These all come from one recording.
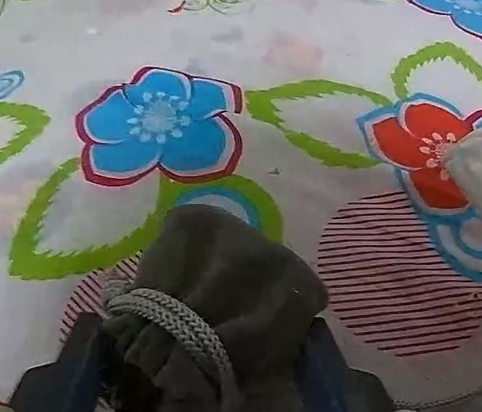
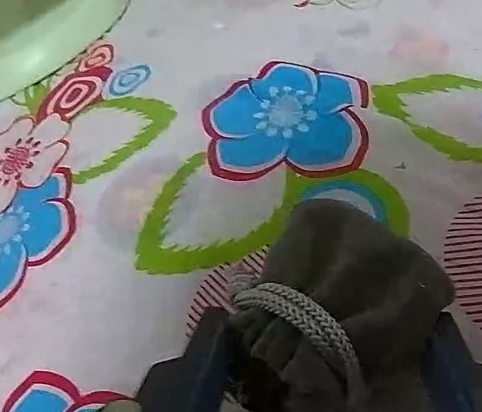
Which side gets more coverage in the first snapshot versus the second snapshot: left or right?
right

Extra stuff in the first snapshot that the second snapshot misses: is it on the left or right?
right

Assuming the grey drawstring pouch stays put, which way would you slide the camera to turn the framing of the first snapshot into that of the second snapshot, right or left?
left

